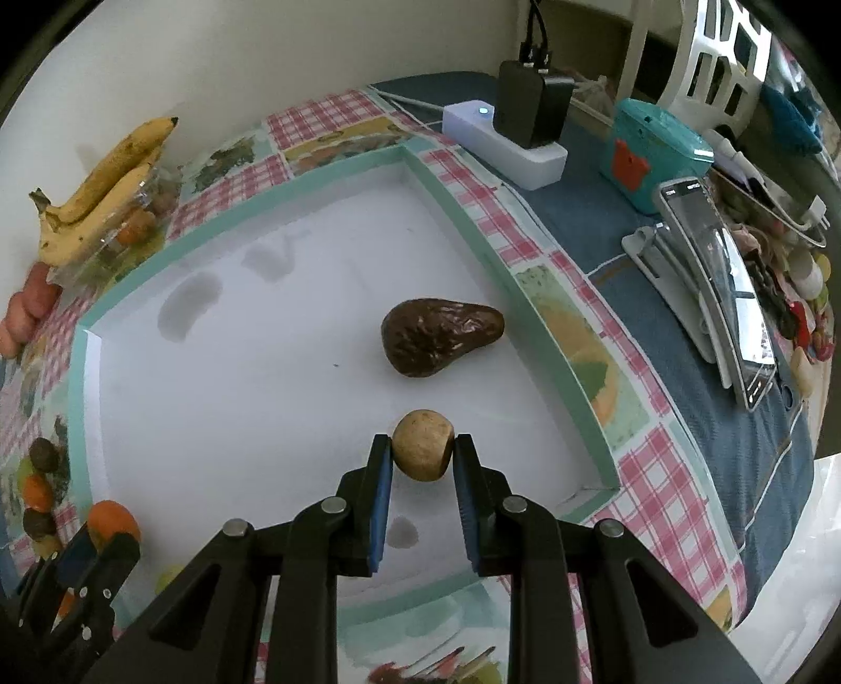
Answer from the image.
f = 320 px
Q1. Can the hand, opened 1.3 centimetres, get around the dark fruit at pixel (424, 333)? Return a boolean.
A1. false

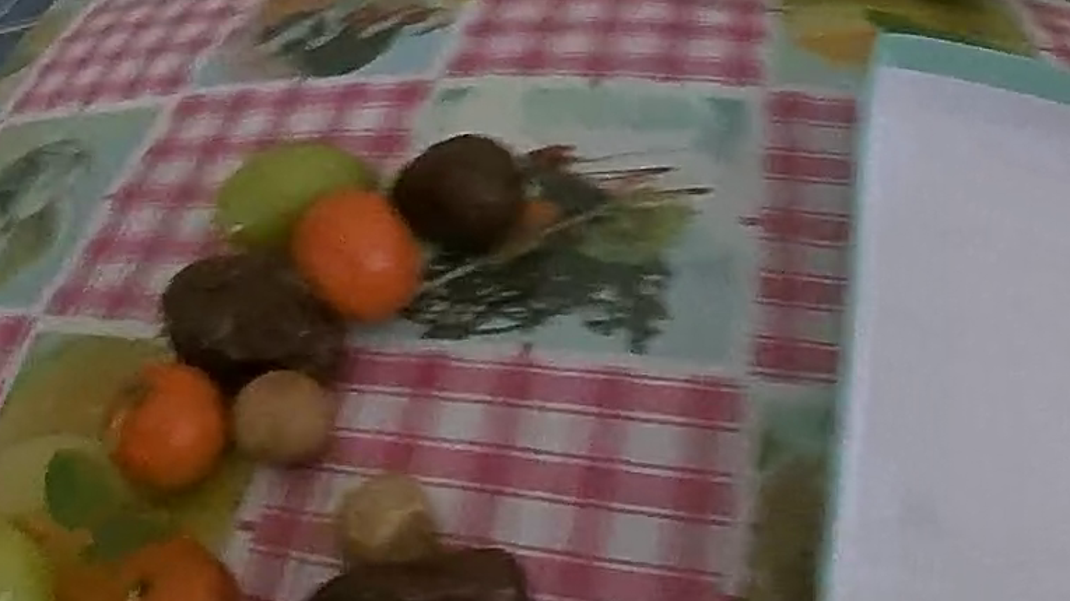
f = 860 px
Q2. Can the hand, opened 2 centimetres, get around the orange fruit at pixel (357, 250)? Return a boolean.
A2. false

